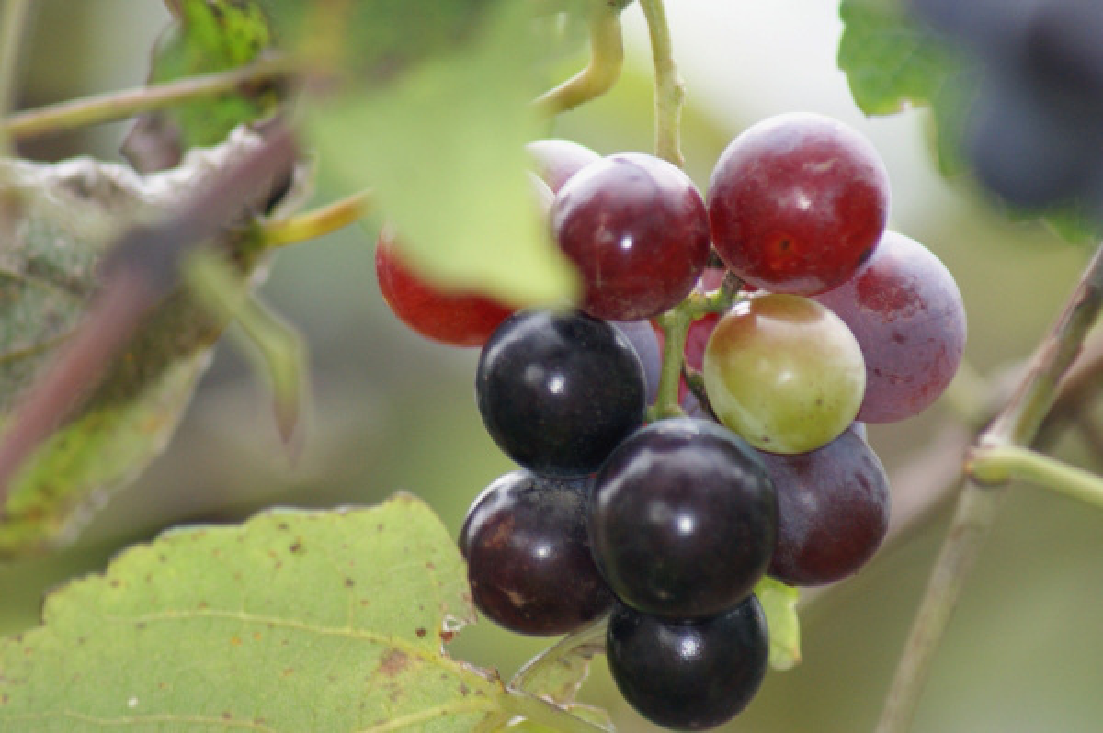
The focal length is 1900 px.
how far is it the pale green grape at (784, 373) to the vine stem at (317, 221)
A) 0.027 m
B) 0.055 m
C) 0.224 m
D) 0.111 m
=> B)
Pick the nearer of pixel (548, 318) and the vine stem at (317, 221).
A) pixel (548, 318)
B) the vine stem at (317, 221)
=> A)
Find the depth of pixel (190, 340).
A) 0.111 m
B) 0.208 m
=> B)
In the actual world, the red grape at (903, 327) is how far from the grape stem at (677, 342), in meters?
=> 0.021 m
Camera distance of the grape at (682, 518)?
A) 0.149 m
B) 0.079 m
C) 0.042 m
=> A)
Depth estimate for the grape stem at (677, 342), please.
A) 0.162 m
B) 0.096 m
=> A)
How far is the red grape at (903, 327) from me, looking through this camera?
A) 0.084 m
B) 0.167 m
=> B)
